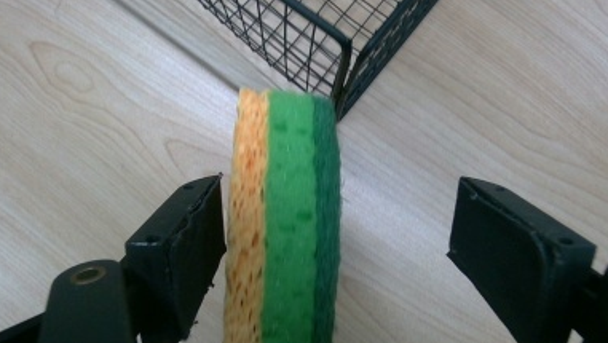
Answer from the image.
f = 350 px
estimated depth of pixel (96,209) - 0.18 m
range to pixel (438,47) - 0.20 m
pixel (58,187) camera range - 0.18 m
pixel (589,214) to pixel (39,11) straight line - 0.33 m
